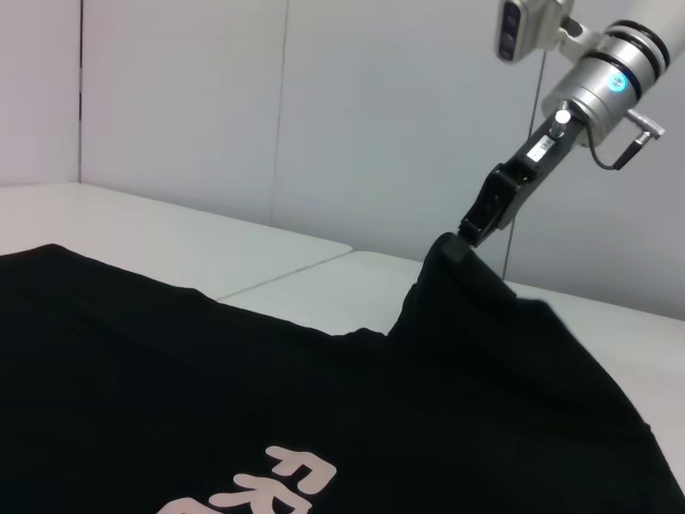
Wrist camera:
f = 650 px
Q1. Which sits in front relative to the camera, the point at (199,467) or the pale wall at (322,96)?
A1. The point at (199,467) is closer to the camera.

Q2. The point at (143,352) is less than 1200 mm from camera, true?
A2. yes

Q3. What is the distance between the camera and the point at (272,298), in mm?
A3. It's about 679 mm away.

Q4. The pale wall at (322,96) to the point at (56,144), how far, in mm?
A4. The distance is about 474 mm.

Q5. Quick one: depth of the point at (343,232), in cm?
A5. It's roughly 95.9 cm from the lens.

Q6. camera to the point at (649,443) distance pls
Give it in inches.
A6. Close to 17.5 in.

